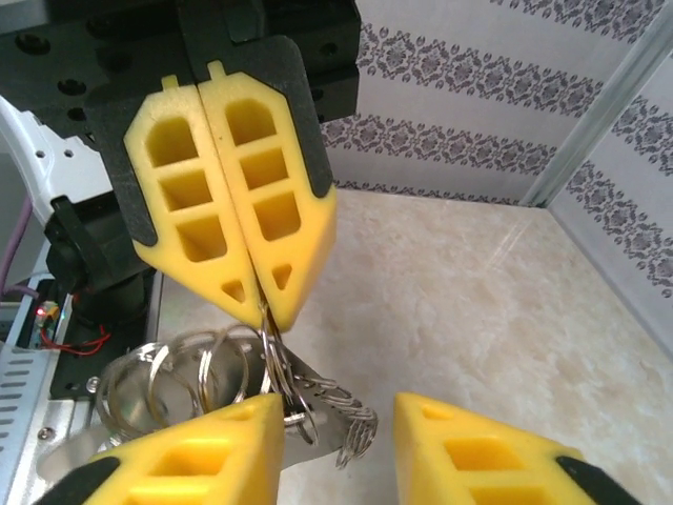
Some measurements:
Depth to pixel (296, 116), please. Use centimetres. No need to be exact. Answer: 10 centimetres.
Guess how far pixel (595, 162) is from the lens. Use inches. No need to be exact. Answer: 31 inches.
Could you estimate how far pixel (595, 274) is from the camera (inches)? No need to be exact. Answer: 28 inches.
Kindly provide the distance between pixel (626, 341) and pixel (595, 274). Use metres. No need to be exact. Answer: 0.14 metres.
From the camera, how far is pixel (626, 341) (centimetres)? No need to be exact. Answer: 61 centimetres.
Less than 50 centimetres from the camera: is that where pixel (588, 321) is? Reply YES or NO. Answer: NO.
